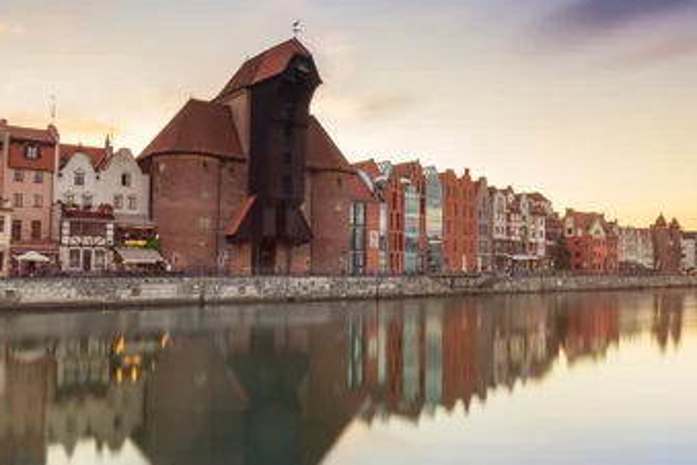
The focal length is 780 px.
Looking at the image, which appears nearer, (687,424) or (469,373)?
(687,424)

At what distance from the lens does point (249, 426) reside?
18.0 m

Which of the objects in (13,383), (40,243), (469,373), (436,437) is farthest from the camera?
(40,243)

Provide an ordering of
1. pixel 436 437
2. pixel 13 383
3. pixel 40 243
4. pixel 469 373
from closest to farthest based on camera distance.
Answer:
pixel 436 437
pixel 13 383
pixel 469 373
pixel 40 243

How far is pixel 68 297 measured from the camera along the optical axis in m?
47.7

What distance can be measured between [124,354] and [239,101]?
3822 cm

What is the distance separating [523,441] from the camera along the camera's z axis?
1777 cm

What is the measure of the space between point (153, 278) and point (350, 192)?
2767 cm

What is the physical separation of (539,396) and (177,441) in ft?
38.4

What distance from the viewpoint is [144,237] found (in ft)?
190

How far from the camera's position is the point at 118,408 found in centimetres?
1984

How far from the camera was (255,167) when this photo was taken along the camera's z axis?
6167 cm

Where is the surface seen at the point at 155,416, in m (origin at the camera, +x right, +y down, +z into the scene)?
(-4.65, 4.41, 18.88)

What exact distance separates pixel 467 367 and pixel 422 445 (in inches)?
470

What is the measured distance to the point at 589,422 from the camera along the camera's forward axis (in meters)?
20.1

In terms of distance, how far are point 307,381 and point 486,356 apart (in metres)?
10.1

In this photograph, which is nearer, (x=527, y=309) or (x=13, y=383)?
(x=13, y=383)

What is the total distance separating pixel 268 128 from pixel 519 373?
38.3 meters

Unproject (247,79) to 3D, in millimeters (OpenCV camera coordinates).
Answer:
(-8654, -13137, 65676)

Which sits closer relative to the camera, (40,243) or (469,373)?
(469,373)

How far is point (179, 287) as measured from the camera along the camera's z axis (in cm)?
5278

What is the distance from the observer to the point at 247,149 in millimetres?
62183

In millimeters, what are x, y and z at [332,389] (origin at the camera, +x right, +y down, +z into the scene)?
(-501, 4652, 23403)
